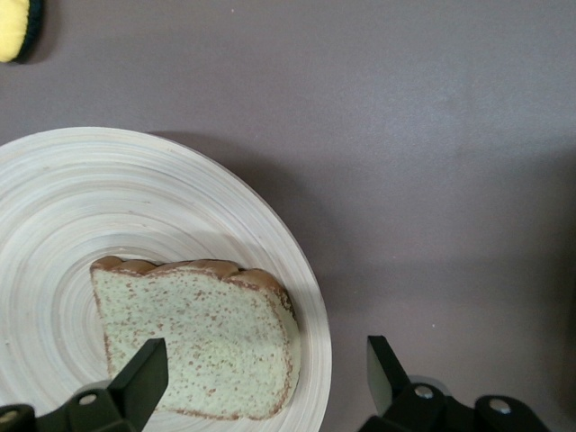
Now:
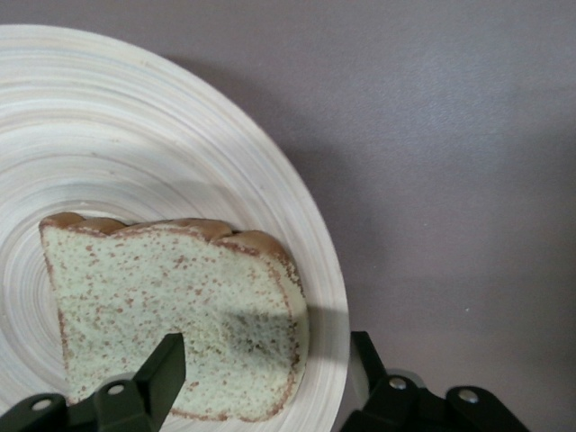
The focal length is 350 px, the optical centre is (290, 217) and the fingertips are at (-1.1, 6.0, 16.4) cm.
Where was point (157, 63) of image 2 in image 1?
[179, 150]
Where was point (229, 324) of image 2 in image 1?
[238, 342]
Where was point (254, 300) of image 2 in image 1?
[256, 323]
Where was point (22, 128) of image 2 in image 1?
[77, 194]
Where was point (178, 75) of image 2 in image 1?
[195, 158]
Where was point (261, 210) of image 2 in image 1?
[260, 253]
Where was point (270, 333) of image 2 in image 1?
[270, 349]
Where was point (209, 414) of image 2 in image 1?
[224, 414]
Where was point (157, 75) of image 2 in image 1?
[179, 157]
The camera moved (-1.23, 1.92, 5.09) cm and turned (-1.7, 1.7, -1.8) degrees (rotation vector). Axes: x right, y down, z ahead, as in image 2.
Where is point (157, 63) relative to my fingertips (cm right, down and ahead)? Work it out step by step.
Same point in image 1: (179, 150)
Lens distortion: small
Corrected for the turn = (179, 150) rotated by (1.7, -1.7, 1.8) degrees = (169, 135)
Shift in y = 135 - 63 = 72 px
Pixels from centre = 135 - 217 = -82 px
Depth = (focal length · move down - pixels from centre · move ahead) / shift = (350 · 1.92 - (-82) · 5.09) / 72 = (672 - (-417.38)) / 72 = 1089.38 / 72 = 15.1 cm
Right of the camera = (x - centre x) · depth / focal length = (157 - 290) · 15.1 / 350 = -5.7 cm
Down from the camera = (y - centre y) · depth / focal length = (63 - 217) · 15.1 / 350 = -6.6 cm
Offset = (right, down, depth) - fingertips = (-5.7, -6.6, 15.1) - (-1.1, 6.0, 16.4) = (-4.6, -12.6, -1.3) cm
Is that point where the fingertips would close? no
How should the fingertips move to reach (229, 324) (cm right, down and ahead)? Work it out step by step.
Same point in image 1: (238, 342)
Lens distortion: small
Corrected for the turn = (238, 342) rotated by (1.7, -1.7, 1.8) degrees = (224, 329)
Shift in x = 224 - 229 = -5 px, too small to triangulate
Depth by eye ≈ 17.2 cm
Right of the camera = (x - centre x) · depth / focal length = (229 - 290) · 17.2 / 350 = -3.0 cm
Down from the camera = (y - centre y) · depth / focal length = (324 - 217) · 17.2 / 350 = 5.3 cm
Offset = (right, down, depth) - fingertips = (-3.0, 5.3, 17.2) - (-1.1, 6.0, 16.4) = (-1.9, -0.7, 0.8) cm
Is that point where the fingertips would close? maybe
